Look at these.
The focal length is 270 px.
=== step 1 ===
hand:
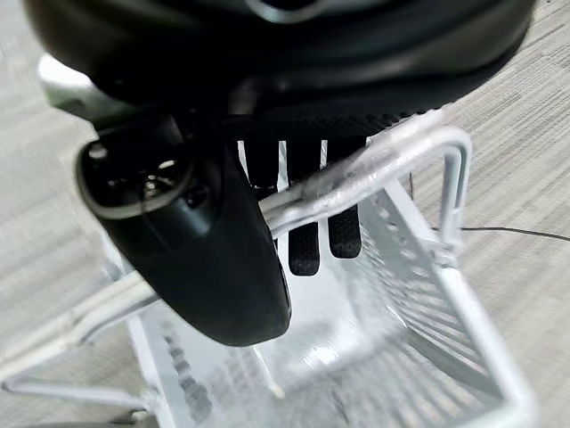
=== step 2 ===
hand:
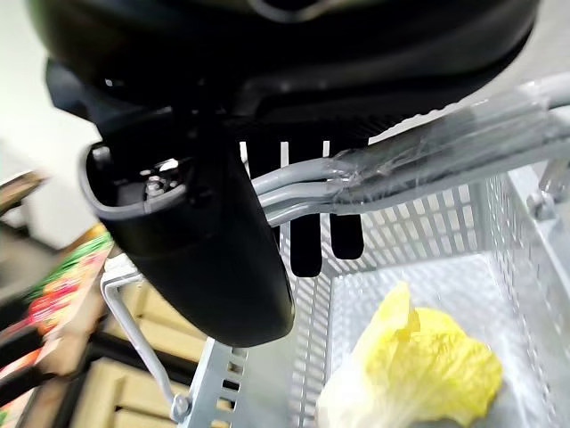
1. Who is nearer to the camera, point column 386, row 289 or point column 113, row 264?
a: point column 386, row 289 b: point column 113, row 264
b
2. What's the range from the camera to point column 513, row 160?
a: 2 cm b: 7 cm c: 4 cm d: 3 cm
b
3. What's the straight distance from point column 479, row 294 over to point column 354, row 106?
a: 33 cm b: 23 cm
a
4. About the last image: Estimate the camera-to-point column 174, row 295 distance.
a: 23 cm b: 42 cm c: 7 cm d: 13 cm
c
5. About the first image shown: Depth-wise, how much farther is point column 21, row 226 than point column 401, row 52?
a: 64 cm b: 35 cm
a
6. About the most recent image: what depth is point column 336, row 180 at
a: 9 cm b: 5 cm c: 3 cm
a
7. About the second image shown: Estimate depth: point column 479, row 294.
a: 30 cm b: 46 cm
a
